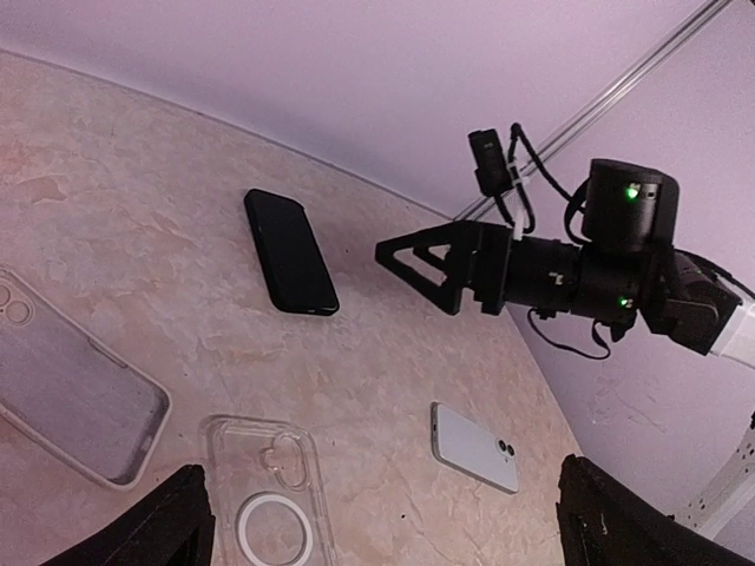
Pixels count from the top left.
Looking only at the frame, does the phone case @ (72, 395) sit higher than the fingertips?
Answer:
Yes.
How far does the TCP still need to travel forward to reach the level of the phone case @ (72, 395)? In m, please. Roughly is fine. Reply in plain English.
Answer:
Along the gripper's pointing direction, the phone case @ (72, 395) lies ahead of the fingertips by 0.08 metres.
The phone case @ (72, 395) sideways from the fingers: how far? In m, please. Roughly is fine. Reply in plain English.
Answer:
Lining my fingers up with the phone case @ (72, 395) takes a sideways move of 0.18 metres left.
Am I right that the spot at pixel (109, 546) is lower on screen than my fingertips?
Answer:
Yes.
